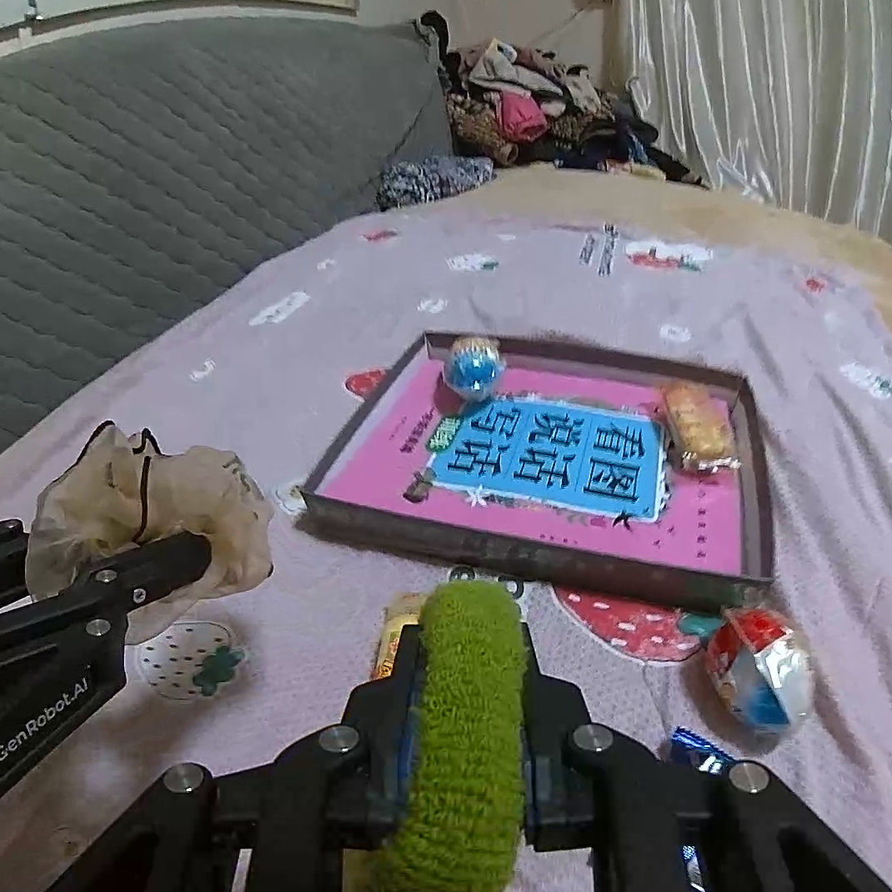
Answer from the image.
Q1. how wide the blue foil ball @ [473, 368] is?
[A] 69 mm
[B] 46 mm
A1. [B]

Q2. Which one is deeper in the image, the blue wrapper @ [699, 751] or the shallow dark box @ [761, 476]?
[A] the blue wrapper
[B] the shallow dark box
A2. [B]

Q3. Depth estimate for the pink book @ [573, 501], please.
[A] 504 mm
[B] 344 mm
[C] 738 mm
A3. [B]

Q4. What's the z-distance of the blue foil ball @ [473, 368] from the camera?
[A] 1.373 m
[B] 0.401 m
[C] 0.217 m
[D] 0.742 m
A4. [B]

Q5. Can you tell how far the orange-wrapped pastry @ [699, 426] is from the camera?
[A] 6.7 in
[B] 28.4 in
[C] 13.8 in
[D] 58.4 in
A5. [C]

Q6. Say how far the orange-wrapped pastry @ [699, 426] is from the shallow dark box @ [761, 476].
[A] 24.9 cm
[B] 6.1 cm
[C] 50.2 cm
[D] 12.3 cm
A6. [B]

